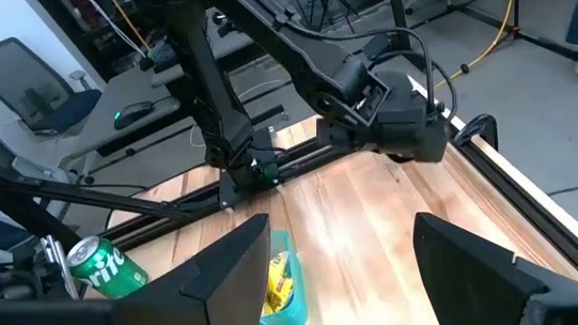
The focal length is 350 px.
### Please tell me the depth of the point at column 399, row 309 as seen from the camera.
16.2 in

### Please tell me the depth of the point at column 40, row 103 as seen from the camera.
119.1 in

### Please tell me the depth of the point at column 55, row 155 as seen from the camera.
121.2 in

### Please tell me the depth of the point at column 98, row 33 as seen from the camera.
134.6 in

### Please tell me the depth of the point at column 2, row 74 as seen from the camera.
114.2 in

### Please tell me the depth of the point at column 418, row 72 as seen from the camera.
92.0 in

